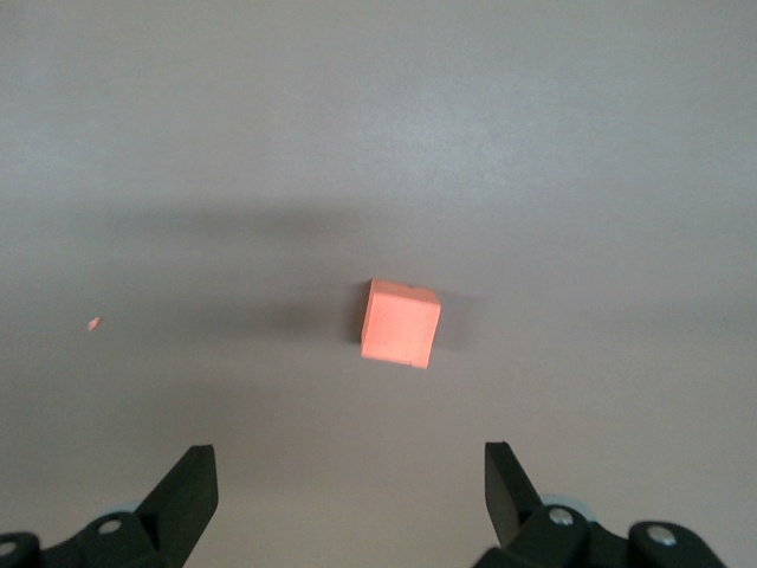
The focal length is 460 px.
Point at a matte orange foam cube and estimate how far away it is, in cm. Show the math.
Position in the image: (403, 312)
Endpoints: (393, 361), (407, 287)
Size in pixels = sqrt((407 - 393)^2 + (361 - 287)^2) = 75 px
Real size ≈ 7.1 cm
Distance from the camera = focal length * real size / size in pixels = 460 * 7.1 / 75 = 43.5 cm
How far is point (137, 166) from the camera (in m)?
0.432
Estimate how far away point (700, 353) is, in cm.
47.7
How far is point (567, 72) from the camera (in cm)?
41.4
